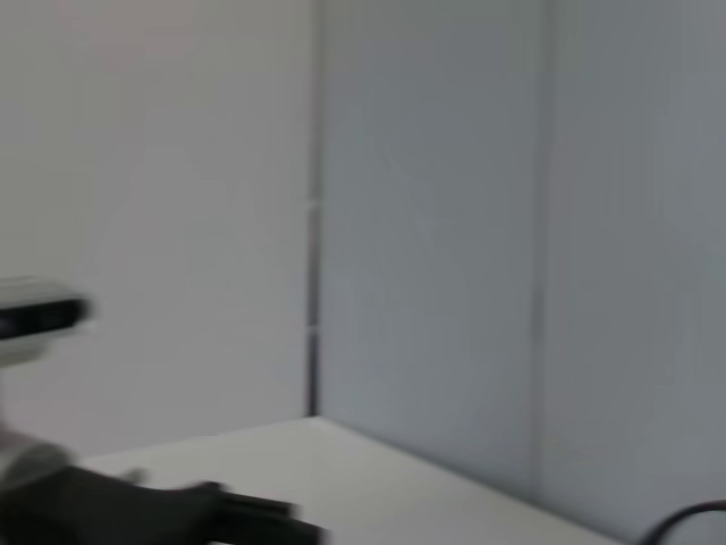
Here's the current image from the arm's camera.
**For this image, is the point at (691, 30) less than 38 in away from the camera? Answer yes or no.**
yes

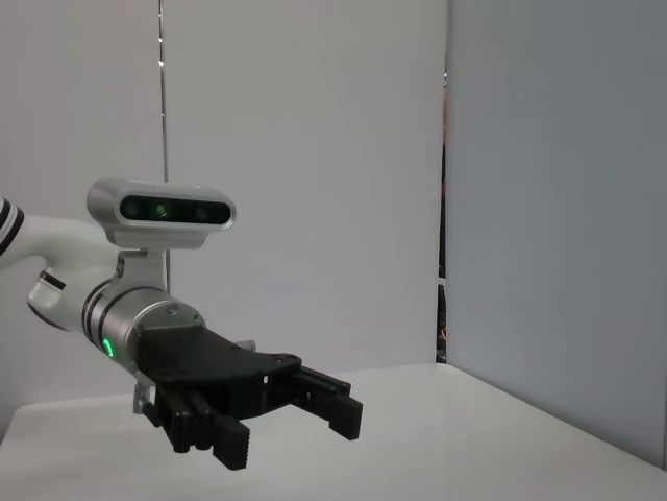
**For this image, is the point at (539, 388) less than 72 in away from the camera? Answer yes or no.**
yes

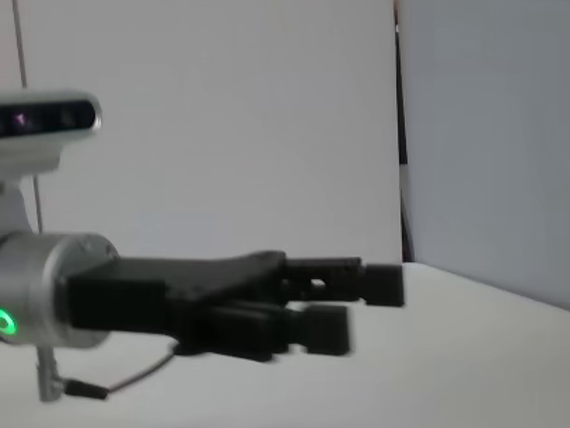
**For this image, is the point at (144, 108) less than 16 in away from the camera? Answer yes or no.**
no

